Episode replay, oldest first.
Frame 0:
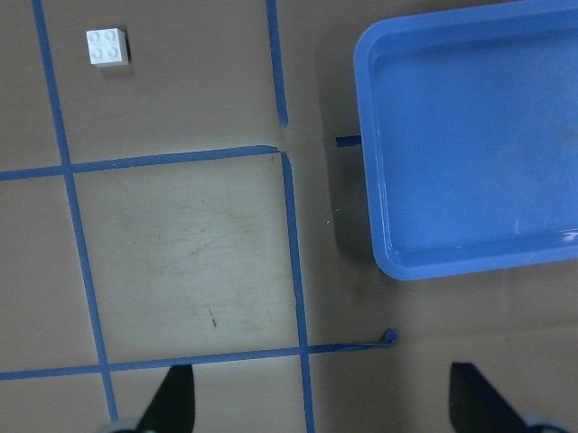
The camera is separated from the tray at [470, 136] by 45 cm.
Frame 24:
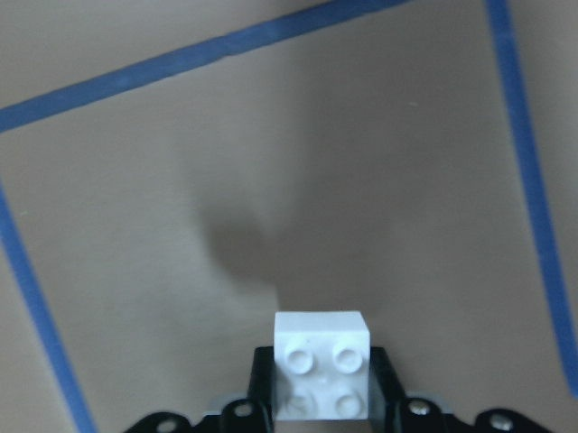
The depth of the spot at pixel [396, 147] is 19 cm.
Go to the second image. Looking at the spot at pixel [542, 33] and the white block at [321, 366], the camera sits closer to the white block at [321, 366].
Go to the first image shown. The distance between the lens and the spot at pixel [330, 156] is 46 cm.
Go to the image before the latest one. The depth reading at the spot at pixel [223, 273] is 48 cm.
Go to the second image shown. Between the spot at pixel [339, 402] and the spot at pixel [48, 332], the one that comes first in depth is the spot at pixel [339, 402].
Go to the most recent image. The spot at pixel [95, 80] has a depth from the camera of 19 cm.
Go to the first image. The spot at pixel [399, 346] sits 50 cm from the camera.
